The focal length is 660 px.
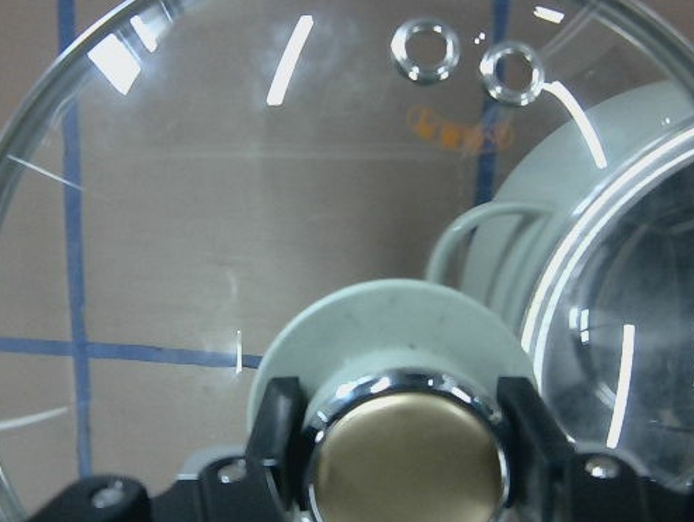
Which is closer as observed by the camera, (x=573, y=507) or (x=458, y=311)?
(x=573, y=507)

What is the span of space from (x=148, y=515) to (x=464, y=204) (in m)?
0.302

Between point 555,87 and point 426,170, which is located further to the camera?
point 426,170

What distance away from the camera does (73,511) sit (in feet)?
0.329

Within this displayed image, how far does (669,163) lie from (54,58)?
32.9 centimetres

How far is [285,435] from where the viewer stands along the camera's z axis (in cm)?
13.0

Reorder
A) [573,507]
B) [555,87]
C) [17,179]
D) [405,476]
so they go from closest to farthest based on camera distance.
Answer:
[573,507], [405,476], [17,179], [555,87]

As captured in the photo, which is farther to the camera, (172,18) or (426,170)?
(426,170)

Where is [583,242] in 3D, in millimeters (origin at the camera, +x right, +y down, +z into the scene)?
(73, -6, 202)

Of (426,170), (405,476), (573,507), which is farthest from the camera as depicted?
(426,170)

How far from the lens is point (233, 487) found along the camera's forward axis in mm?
106

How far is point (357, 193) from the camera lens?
1.252 feet

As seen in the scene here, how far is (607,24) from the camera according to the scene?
176 millimetres

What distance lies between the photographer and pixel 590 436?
0.229m

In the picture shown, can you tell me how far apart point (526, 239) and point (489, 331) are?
8.6 centimetres

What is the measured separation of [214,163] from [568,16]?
245mm

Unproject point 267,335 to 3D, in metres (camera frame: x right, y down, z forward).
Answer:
(-0.049, 0.046, 0.403)

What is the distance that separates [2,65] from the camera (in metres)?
0.373

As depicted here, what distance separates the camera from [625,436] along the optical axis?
8.77 inches

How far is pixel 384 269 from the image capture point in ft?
1.284

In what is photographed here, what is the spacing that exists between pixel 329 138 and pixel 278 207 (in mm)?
50

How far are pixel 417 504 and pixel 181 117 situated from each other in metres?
0.298

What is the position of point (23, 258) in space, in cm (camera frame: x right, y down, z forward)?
(-19.6, -0.2, 40.0)
